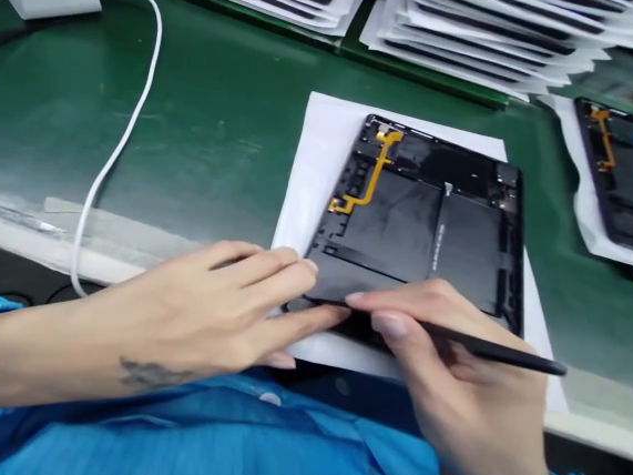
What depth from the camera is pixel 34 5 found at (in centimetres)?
19.7

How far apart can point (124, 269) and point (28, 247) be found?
0.188 feet

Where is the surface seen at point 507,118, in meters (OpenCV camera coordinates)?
(0.208, -0.176, 0.419)

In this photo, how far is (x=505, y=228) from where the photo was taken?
0.329m

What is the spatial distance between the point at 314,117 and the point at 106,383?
0.279 meters

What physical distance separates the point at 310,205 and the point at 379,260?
68 mm

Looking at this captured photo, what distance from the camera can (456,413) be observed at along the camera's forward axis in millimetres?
189

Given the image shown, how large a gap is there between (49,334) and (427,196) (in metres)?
0.282

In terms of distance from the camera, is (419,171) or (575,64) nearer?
(419,171)

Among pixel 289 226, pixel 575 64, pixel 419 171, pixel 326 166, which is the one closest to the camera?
pixel 289 226

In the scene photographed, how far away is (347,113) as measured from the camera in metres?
0.311

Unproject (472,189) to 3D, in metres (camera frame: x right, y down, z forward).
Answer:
(0.129, -0.057, 0.331)

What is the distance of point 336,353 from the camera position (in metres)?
0.236

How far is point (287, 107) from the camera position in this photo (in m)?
0.293

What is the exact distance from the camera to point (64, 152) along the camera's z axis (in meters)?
0.202

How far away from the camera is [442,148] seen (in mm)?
337

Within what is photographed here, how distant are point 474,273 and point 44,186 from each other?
30.9cm

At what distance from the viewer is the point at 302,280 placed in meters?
0.189

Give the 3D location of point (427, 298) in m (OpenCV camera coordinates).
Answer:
(0.049, 0.035, 0.193)

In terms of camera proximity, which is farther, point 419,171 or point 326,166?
point 419,171

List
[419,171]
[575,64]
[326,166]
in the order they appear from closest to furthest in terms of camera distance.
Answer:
[326,166] < [419,171] < [575,64]

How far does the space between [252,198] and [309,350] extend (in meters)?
0.127
